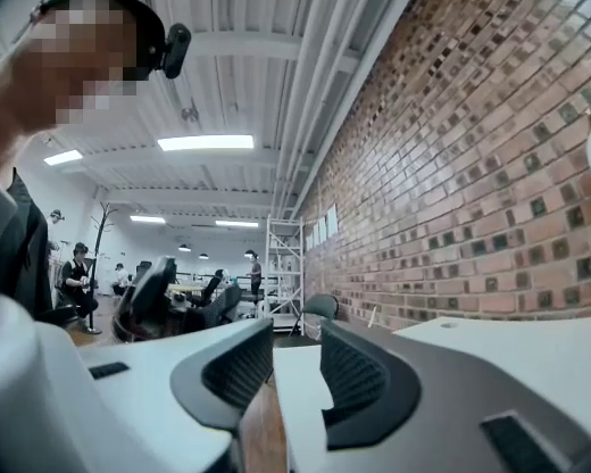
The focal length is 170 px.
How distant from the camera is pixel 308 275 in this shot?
2530 mm

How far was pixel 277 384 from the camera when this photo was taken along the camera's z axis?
240 millimetres

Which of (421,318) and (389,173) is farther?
(389,173)

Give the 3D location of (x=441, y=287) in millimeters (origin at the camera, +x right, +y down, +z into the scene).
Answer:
(569, 202, 531)

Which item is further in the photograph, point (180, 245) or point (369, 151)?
point (180, 245)

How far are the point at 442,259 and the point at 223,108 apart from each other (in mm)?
2641

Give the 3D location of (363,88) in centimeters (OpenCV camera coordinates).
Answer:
(53.3, -118.2, 104.2)

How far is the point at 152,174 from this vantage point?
9.786ft

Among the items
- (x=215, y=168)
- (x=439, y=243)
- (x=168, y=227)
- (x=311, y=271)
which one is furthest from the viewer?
(x=168, y=227)

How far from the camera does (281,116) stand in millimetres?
2004

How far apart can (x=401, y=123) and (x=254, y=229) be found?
14.953 feet

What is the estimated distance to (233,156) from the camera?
252.1 cm

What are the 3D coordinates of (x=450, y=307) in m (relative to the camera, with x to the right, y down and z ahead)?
(0.573, 0.268, 0.475)

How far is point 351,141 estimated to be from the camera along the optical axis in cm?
129.9

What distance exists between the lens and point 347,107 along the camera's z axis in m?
1.33

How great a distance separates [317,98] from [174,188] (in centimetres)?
394.6

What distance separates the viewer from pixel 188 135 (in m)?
1.61

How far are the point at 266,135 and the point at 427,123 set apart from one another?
7.598 ft

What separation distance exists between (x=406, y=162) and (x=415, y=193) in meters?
0.18

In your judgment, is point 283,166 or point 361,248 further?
point 283,166

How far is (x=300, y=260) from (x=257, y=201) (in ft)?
6.73

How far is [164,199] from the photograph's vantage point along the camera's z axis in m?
3.65

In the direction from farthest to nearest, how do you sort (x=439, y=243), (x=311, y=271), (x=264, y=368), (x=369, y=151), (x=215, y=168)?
(x=215, y=168)
(x=311, y=271)
(x=369, y=151)
(x=439, y=243)
(x=264, y=368)
